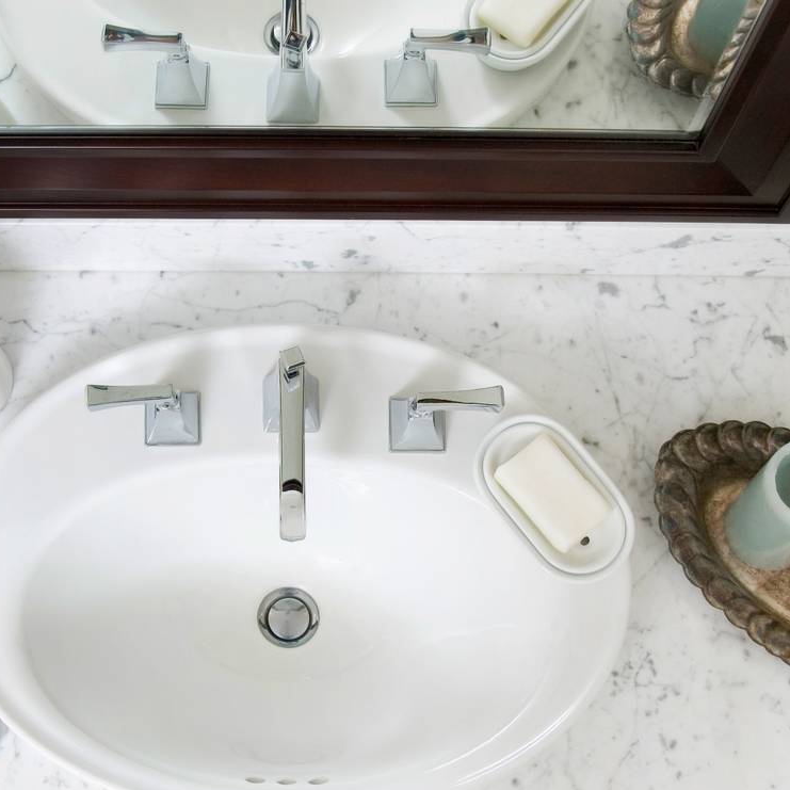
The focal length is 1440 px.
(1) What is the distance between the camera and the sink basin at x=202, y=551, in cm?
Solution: Close to 121.1 cm.
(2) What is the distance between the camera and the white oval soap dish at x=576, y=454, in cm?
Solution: Close to 111.5 cm.
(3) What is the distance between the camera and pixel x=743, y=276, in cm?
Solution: Close to 125.3 cm.
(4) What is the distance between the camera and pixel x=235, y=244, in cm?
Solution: Close to 120.9 cm.
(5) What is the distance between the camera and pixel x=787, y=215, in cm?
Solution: Close to 117.2 cm.
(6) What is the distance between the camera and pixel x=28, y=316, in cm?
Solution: Close to 123.5 cm.
